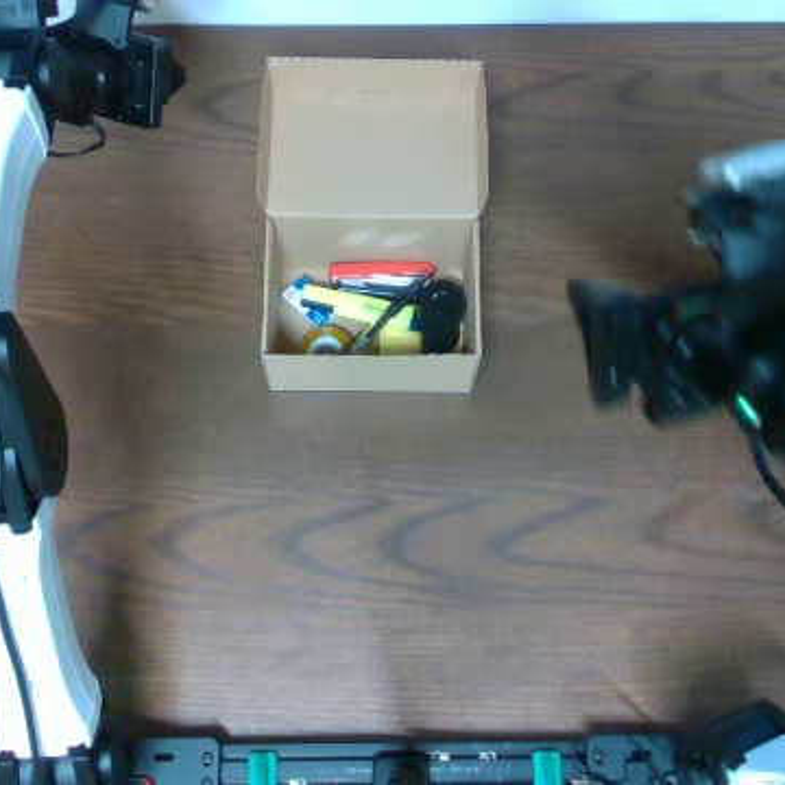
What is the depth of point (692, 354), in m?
0.480
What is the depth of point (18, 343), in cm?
53.1
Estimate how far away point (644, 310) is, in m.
0.482
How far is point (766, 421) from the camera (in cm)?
44.5
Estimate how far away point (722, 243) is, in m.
0.567
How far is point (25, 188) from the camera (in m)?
0.621
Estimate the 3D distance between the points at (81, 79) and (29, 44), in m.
0.104
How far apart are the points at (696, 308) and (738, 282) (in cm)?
2.9
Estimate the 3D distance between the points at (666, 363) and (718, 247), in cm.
13.1
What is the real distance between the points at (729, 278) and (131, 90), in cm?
50.6
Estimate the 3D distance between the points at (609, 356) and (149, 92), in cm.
46.2
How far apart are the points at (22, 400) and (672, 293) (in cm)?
34.0
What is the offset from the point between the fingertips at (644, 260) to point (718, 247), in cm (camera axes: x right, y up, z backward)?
4.4, 0.8, -0.5
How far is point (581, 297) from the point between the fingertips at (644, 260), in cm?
5.0
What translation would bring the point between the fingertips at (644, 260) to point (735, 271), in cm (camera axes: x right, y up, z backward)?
5.1, -0.7, 0.4
